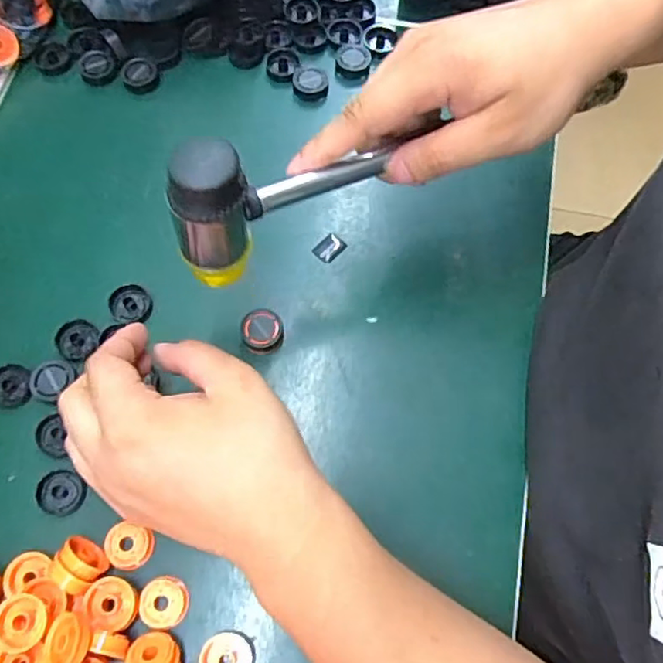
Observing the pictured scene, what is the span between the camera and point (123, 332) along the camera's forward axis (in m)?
0.304

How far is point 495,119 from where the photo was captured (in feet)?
0.895

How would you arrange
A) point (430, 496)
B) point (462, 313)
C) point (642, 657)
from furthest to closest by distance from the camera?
point (462, 313)
point (430, 496)
point (642, 657)

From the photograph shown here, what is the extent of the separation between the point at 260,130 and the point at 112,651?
0.344 metres

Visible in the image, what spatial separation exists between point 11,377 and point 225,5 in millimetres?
310

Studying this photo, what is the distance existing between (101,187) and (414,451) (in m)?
0.276

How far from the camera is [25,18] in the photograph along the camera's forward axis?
44.0 centimetres

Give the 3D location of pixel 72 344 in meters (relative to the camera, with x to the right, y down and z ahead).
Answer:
(-0.157, 0.008, 0.369)

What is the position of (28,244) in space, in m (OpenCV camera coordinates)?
(-0.202, -0.058, 0.405)

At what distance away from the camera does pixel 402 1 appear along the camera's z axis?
18.22 inches

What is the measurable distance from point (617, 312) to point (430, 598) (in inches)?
6.70

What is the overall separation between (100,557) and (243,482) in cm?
12.7

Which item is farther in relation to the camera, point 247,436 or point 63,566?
point 63,566

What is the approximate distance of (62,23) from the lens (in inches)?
17.98

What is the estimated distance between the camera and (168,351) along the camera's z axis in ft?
0.996

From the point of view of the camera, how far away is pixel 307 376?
0.371 metres

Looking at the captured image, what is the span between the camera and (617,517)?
0.915 feet

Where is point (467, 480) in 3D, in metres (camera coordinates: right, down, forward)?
(0.079, 0.086, 0.352)

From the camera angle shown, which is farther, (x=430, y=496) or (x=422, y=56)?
(x=430, y=496)

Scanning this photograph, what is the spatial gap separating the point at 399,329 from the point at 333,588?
179 mm

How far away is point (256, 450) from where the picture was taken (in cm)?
25.7

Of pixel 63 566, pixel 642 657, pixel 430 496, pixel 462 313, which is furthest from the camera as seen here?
pixel 462 313
